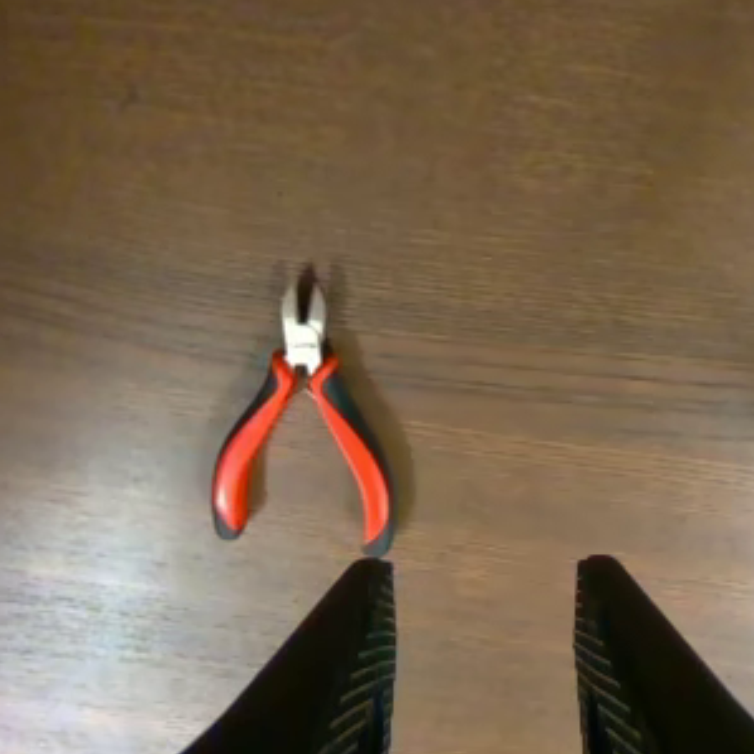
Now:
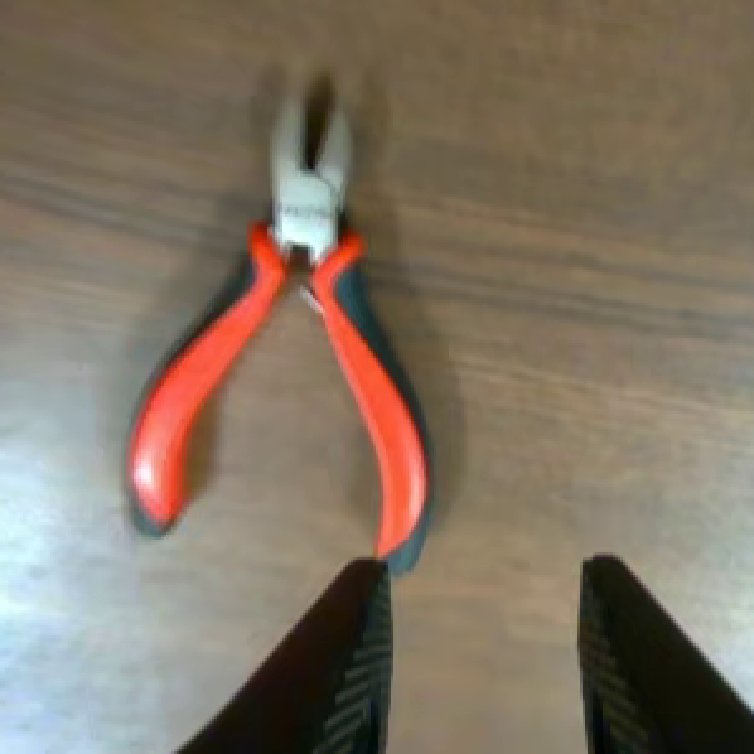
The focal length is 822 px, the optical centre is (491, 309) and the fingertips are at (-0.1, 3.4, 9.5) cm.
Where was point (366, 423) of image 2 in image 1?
[350, 465]
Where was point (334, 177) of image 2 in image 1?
[317, 325]
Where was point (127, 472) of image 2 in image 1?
[212, 501]
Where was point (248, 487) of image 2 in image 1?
[285, 506]
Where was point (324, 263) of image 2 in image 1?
[316, 373]
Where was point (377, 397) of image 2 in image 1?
[354, 449]
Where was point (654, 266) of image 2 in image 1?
[517, 361]
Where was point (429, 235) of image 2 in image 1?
[378, 351]
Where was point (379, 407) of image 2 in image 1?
[357, 455]
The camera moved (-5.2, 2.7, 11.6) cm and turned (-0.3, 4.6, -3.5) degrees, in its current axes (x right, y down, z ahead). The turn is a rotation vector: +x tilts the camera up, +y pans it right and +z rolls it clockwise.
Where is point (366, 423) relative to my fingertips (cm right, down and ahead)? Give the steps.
Match in image 1: (350, 465)
Lens distortion: small
Without the rotation = (350, 465) rotated by (0.3, -4.6, 3.5) degrees = (272, 452)
Disparity in x = 272 − 366 = -94 px
Pixels from centre = 272 − 491 = -219 px
Depth = (focal length × move right − pixels from centre × move ahead) / disparity = (822 × (-5.2) − (-219) × 11.6) / (-94) = (-4274.4 − (-2540.4)) / (-94) = -1734 / (-94) = 18.4 cm
Right of the camera = (x − centre x) × depth / focal length = (366 − 491) × 18.4 / 822 = -2.8 cm
Down from the camera = (y − centre y) × depth / focal length = (423 − 309) × 18.4 / 822 = 2.6 cm
Offset = (right, down, depth) − fingertips = (-2.8, 2.6, 18.4) − (-0.1, 3.4, 9.5) = (-2.7, -0.8, 8.9) cm
Between the fingers? no
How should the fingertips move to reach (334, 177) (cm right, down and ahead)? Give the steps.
Match in image 1: (317, 325)
Lens distortion: small
Without the rotation = (317, 325) rotated by (0.3, -4.6, 3.5) degrees = (246, 308)
Disparity in y = 308 − 177 = 131 px
Pixels from centre = 308 − 309 = -1 px
Depth = (focal length × move down − pixels from centre × move ahead) / disparity = (822 × 2.7 − (-1) × 11.6) / 131 = (2219.4 − (-11.6)) / 131 = 2231 / 131 = 17.0 cm
Right of the camera = (x − centre x) × depth / focal length = (334 − 491) × 17.0 / 822 = -3.2 cm
Down from the camera = (y − centre y) × depth / focal length = (177 − 309) × 17.0 / 822 = -2.7 cm
Offset = (right, down, depth) − fingertips = (-3.2, -2.7, 17.0) − (-0.1, 3.4, 9.5) = (-3.1, -6.1, 7.5) cm
Between the fingers? no
